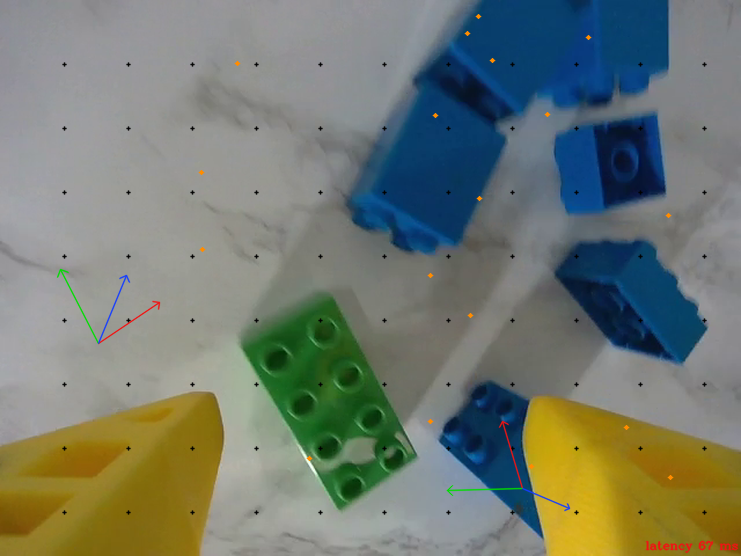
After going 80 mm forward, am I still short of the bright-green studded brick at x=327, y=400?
No.
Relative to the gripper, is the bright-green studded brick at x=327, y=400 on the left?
Yes.
